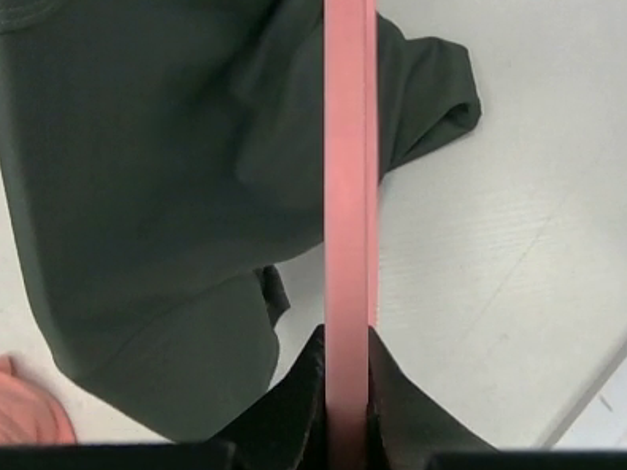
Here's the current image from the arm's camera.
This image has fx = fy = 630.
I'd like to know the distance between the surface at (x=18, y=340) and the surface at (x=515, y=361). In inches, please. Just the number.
14.3
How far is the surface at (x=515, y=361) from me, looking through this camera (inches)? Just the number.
16.2
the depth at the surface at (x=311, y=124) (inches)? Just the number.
16.5
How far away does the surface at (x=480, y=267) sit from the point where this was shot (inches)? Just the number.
16.8
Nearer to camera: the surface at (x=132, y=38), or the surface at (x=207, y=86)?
surface at (x=132, y=38)
